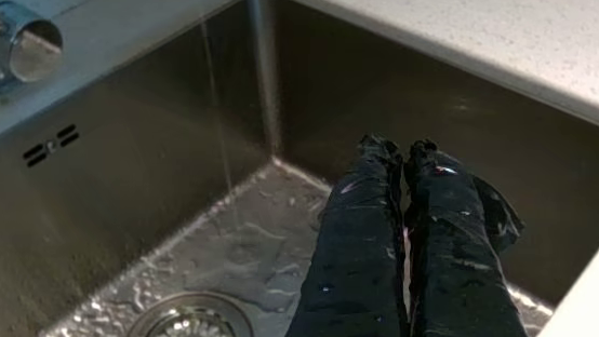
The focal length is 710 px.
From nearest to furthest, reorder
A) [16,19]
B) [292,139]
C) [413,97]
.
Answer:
[16,19] < [413,97] < [292,139]

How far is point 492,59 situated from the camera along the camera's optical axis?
553mm

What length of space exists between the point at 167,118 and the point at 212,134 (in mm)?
65

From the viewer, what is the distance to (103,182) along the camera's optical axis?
0.611 metres

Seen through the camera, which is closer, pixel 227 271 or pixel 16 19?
pixel 16 19

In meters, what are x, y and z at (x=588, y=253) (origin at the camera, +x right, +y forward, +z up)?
(0.240, 0.569, -0.071)

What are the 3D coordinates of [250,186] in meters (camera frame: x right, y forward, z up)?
(-0.053, 0.763, -0.021)

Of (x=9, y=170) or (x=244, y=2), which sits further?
(x=244, y=2)

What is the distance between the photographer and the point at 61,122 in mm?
556

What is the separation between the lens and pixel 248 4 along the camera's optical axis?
0.668 meters

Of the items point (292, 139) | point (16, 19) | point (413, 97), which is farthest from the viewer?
point (292, 139)

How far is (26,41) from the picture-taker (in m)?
0.479

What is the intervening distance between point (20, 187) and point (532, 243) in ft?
1.395

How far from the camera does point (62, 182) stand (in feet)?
1.893

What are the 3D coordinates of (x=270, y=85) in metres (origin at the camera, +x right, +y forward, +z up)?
(-0.029, 0.721, 0.081)

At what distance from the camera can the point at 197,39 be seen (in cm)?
63.6

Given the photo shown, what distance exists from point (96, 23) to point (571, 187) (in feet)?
1.371

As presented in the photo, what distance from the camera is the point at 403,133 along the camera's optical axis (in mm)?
646

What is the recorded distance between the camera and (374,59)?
2.060 ft

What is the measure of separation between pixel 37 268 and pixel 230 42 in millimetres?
265

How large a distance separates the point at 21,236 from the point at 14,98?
0.109m

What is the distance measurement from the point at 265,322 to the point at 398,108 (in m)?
0.230
